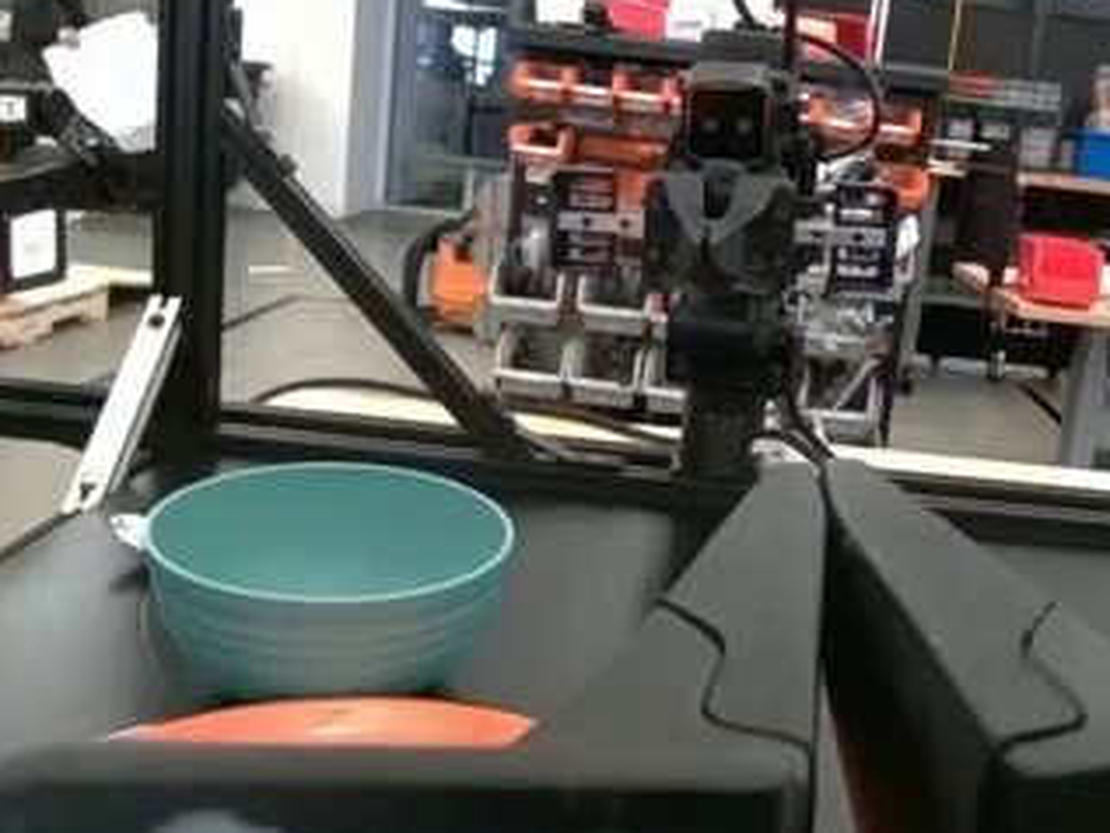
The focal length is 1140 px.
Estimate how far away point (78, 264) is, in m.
3.511
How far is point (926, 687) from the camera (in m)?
0.070
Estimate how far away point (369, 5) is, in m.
4.606
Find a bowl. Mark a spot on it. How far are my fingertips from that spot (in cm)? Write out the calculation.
Where the fingertips would meet: at (809, 502), depth ~ 10.9 cm
Bowl: at (327, 565), depth ~ 53.8 cm
Forward = object depth - fingertip depth = 53.8 - 10.9 = 42.9 cm
Right of the fingertips ~ -18.7 cm
Down from the fingertips ~ 10.3 cm
Distance = sqrt(forward**2 + right**2 + down**2) = sqrt(42.9**2 + (-18.7)**2 + 10.3**2) = 47.9 cm
